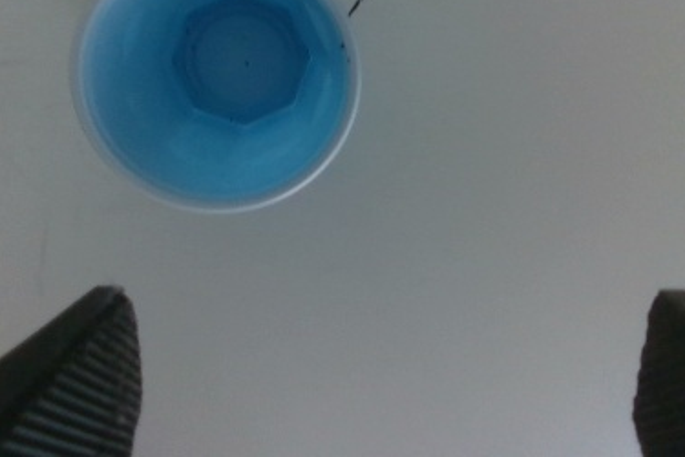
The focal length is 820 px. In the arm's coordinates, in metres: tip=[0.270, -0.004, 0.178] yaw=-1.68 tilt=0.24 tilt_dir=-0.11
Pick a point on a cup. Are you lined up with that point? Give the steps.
Cup: at (220, 74)
Going straight down, the gripper lands at: (367, 154)
Error right in the image: about -0.053 m
Error up in the image: about 0.029 m
Image right, in the arm's axes = (cos(yaw), sin(yaw)) = (cos(-1.68), sin(-1.68)) = (-0.109, -0.994)
Image up, in the arm's axes = (-sin(yaw), cos(yaw)) = (0.994, -0.109)
Move = error right * image right + error up * image up = -0.053 * (-0.109, -0.994) + 0.029 * (0.994, -0.109) = (0.035, 0.050) m
Target = tip + move = (0.270, -0.004) + (0.035, 0.050) = (0.305, 0.046) m
Distance to move = sqrt(0.035^2 + 0.050^2) = 0.061 m
Lined up (within 0.02 m)? 0.061 >= 0.02, so no
